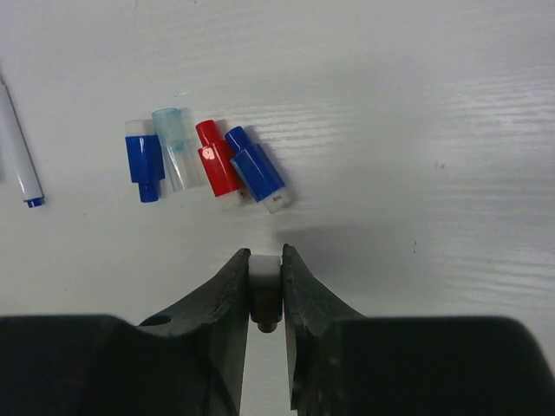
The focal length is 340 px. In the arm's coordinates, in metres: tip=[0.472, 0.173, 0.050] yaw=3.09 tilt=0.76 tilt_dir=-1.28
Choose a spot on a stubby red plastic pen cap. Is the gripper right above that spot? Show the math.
Stubby red plastic pen cap: at (217, 153)
Where the gripper would land: (279, 244)
Gap right in the image: about -0.024 m
Gap up in the image: about 0.043 m
Image right, in the arm's axes = (cos(yaw), sin(yaw)) = (cos(3.09), sin(3.09)) = (-0.999, 0.052)
Image up, in the arm's axes = (-sin(yaw), cos(yaw)) = (-0.052, -0.999)
Move = gap right * image right + gap up * image up = -0.024 * (-0.999, 0.052) + 0.043 * (-0.052, -0.999) = (0.022, -0.044) m
Goal = tip + move = (0.472, 0.173) + (0.022, -0.044) = (0.494, 0.129) m
Length of the move = sqrt(0.022^2 + (-0.044)^2) = 0.049 m
Lined up (within 0.02 m)? 0.049 >= 0.02, so no
